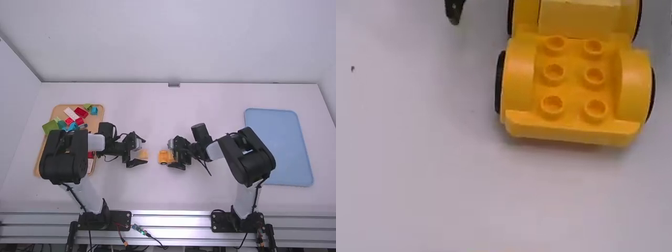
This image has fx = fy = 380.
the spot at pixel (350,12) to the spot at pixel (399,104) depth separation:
3.3 centimetres
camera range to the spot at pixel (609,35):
16.4 centimetres
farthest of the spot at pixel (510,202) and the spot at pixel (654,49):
The spot at pixel (654,49)
